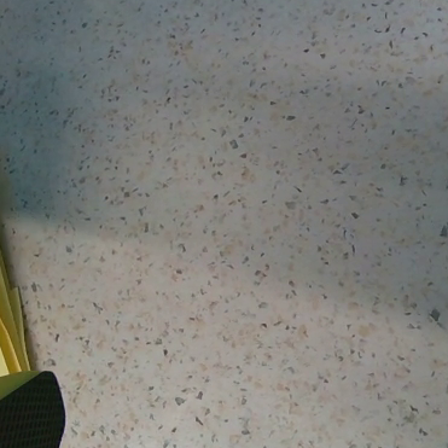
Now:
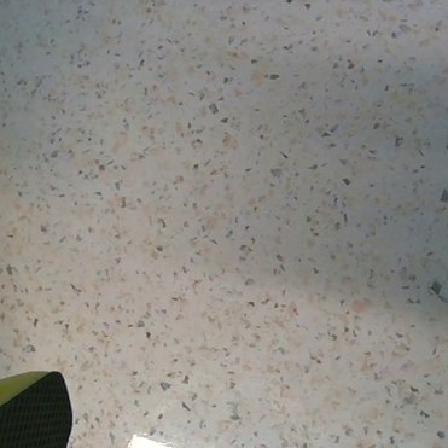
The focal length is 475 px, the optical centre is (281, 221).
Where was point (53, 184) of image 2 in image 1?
[80, 208]
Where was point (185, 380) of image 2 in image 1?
[199, 396]
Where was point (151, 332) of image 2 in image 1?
[168, 350]
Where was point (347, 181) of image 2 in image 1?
[355, 215]
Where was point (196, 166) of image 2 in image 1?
[216, 196]
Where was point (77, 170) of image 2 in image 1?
[104, 196]
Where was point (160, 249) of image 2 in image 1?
[179, 272]
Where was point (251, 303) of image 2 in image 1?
[264, 325]
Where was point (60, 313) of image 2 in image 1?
[82, 329]
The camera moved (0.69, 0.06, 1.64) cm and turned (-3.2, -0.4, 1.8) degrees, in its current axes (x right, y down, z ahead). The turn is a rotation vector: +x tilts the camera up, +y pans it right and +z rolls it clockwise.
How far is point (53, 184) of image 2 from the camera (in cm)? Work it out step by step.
Same point in image 1: (80, 208)
Lens distortion: small
Corrected for the turn = (80, 208) rotated by (3.2, 0.4, -1.8) degrees = (83, 188)
Shift in x = 83 − 53 = 30 px
Pixels from centre = 83 − 281 = -198 px
Depth = (focal length × move right − pixels from centre × move ahead) / shift = (475 × 0.69 − (-198) × 1.64) / 30 = (327.75 − (-324.72)) / 30 = 652.47 / 30 = 21.7 cm
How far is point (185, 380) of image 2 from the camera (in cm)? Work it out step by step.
Same point in image 1: (199, 396)
Lens distortion: small
Corrected for the turn = (199, 396) rotated by (3.2, 0.4, -1.8) degrees = (209, 369)
Shift in x = 209 − 185 = 24 px
Pixels from centre = 209 − 281 = -72 px
Depth = (focal length × move right − pixels from centre × move ahead) / shift = (475 × 0.69 − (-72) × 1.64) / 24 = (327.75 − (-118.08)) / 24 = 445.83 / 24 = 18.6 cm
